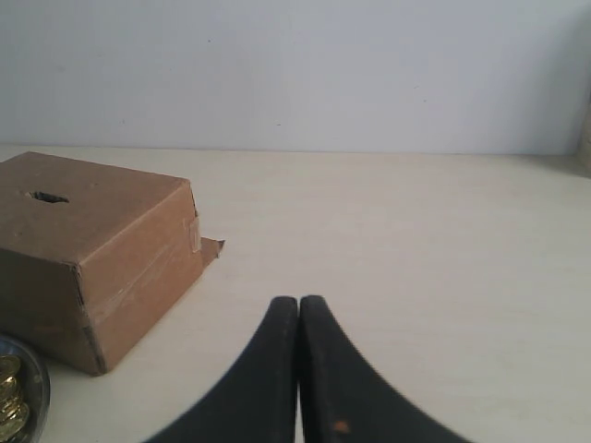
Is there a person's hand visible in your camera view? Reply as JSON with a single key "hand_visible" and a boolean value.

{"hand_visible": false}

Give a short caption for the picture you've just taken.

Brown box on a pale tabletop

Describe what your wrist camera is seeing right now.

A pale, mostly bare tabletop stretches back to a plain light-coloured wall. On the left sits a brown box with a small dark slot in its top, and in the bottom-left corner is part of a dark round dish holding shiny gold-coloured pieces. A dark, pointed gripper part juts up from the bottom edge of the view.

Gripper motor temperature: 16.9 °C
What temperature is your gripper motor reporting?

My gripper motor is reporting 16.9 °C.

Quick one: the spot at pixel (217, 297) or the point near (93, 250), which is farther out from the camera? Tell me briefly.

The spot at pixel (217, 297) sits farther back.

